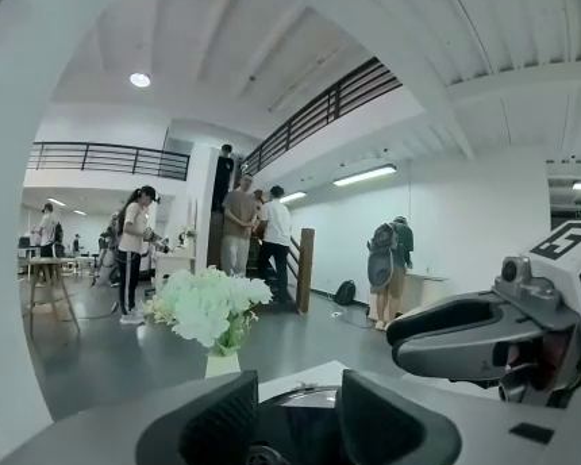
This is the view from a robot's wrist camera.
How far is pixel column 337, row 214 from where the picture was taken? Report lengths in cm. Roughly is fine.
It's roughly 434 centimeters from the lens.
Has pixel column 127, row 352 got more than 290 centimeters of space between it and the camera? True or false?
false
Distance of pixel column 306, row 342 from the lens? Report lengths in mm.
1876 millimeters, roughly.
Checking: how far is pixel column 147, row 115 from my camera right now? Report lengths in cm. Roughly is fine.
Around 541 centimeters.
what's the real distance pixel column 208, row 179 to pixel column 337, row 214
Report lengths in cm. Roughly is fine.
About 278 centimeters, straight-line.
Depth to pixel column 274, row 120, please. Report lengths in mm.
The depth is 6987 millimeters.
